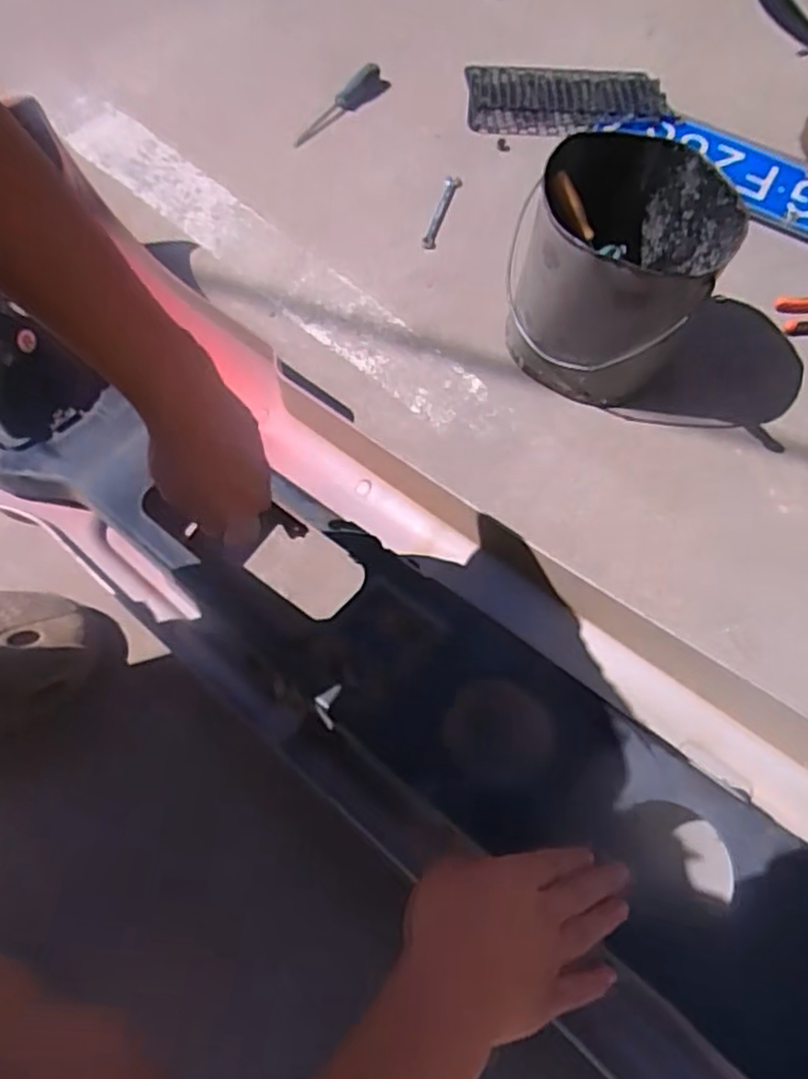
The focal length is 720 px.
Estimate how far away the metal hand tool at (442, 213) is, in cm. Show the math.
Edges: (456, 177), (425, 250)
Actual size across the view: about 11.7 cm
Apparent size = sqrt((456 - 425)^2 + (250 - 177)^2) = 79 px
Depth = focal length * actual size / apparent size = 720 * 11.7 / 79 = 106.6 cm
